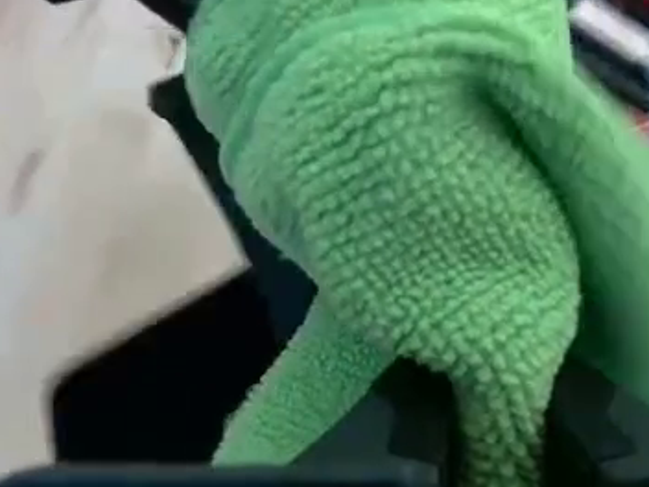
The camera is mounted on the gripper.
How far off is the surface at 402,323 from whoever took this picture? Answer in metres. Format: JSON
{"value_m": 0.076}
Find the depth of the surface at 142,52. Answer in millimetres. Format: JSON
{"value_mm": 378}
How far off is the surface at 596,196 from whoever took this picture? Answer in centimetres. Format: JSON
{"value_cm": 7.8}
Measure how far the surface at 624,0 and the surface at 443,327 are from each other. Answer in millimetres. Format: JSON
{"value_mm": 2913}
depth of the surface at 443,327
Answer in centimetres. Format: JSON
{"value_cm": 7.4}
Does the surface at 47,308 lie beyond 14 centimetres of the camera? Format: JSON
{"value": true}
